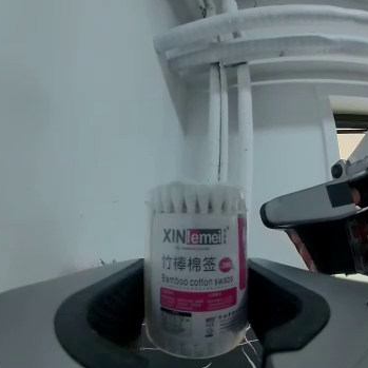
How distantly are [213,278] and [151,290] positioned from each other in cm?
3.3

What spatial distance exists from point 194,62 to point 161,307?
1.352 m

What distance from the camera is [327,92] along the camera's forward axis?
2.870 ft

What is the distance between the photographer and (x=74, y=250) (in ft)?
1.644

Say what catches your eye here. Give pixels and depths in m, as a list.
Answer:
- container (195, 272): 0.062 m

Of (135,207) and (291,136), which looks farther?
(291,136)

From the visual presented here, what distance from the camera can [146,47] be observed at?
81.3 centimetres

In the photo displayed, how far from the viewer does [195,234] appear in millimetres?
64

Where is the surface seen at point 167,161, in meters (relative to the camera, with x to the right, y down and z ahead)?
(-0.111, -0.154, 1.102)

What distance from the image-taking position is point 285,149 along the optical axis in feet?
3.285

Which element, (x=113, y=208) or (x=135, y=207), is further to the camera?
(x=135, y=207)

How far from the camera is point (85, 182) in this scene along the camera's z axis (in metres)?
0.557

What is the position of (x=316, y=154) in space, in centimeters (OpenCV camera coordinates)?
(93.7, -21.0, 90.9)

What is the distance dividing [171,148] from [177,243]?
3.636ft

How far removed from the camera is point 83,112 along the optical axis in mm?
529

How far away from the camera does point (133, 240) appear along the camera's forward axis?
0.788 m

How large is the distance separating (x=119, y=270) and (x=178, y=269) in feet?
0.104

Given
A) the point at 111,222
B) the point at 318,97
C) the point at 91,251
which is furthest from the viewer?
the point at 318,97
